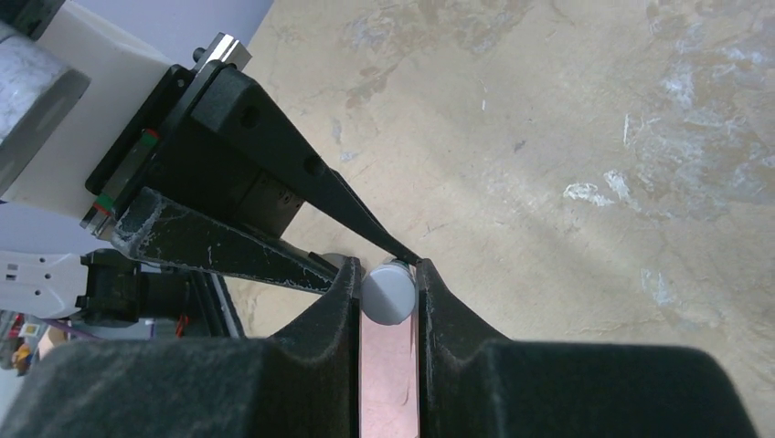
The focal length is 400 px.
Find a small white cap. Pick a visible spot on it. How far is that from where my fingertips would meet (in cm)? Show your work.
Where the fingertips would meet: pixel (389, 294), depth ≈ 14.8 cm
Small white cap: pixel (388, 289), depth ≈ 13.9 cm
Forward = object depth − fingertip depth = 13.9 − 14.8 = -0.9 cm
Right of the fingertips ≈ 0.0 cm
Down from the fingertips ≈ -0.3 cm
Distance = √(forward² + right² + down²) = √((-0.9)² + 0.0² + (-0.3)²) = 0.9 cm
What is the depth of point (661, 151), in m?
0.256
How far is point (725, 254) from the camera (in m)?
0.228
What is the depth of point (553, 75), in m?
0.310
